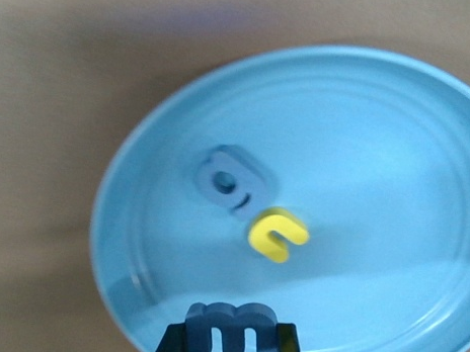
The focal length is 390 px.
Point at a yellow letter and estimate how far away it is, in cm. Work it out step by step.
Position in the image: (277, 235)
Edges: (259, 252), (295, 216)
Size in the image = sqrt((295 - 259)^2 + (252 - 216)^2) = 51 px
Actual size: about 2.4 cm
Distance from the camera = focal length * actual size / size in the image = 390 * 2.4 / 51 = 18.4 cm
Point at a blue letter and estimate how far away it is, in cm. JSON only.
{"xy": [230, 181], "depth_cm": 17.8}
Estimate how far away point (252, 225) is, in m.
0.185
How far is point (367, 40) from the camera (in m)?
0.154
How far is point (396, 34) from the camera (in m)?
0.153
